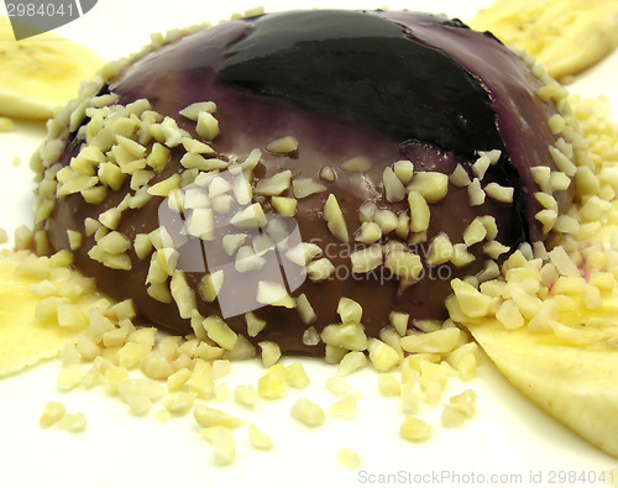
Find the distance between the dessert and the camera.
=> 19.6cm.
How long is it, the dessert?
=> 9.8cm.
